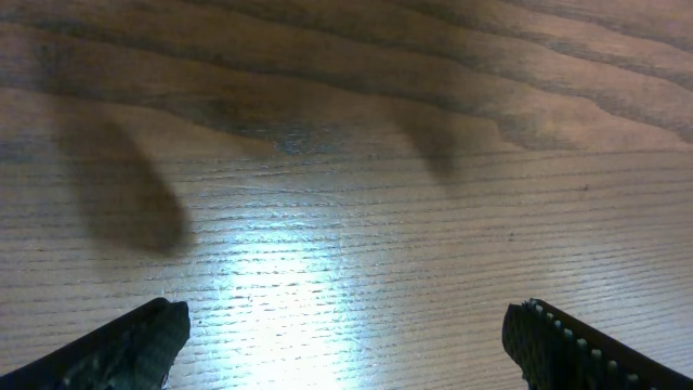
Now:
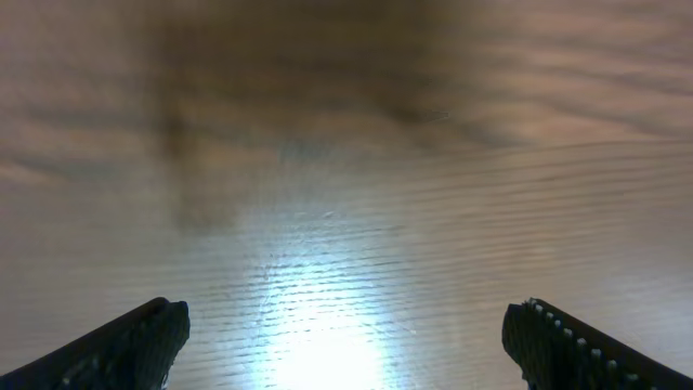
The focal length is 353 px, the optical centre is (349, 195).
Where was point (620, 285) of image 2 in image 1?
[631, 301]
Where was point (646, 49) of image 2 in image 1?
out of view
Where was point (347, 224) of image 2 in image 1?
[358, 235]
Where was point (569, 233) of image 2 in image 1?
[594, 248]
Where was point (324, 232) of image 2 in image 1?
[329, 244]
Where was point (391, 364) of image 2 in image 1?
[391, 389]
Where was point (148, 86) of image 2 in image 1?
[88, 29]
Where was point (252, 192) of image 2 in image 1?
[240, 192]
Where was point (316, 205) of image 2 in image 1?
[323, 211]
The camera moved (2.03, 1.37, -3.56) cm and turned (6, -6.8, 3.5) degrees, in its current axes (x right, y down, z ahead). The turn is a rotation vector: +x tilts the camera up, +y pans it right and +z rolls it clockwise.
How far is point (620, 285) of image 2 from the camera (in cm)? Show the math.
In image 1: (631, 301)
Lens distortion: small
With the camera's turn undone = (631, 301) rotated by (-6, 6.8, -3.5) degrees = (729, 336)
Shift in x = 729 − 620 = 109 px
Pixels from centre = 729 − 349 = 380 px
Depth = (focal length × move right − pixels from centre × move ahead) ÷ shift = (353 × 2.03 − 380 × (-3.56)) ÷ 109 = (716.59 − (-1352.8)) ÷ 109 = 2069.39 ÷ 109 = 19.0 cm
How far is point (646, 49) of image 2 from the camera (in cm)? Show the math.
In image 1: out of view, so can't triangulate
Estimated depth ≈ 16.7 cm
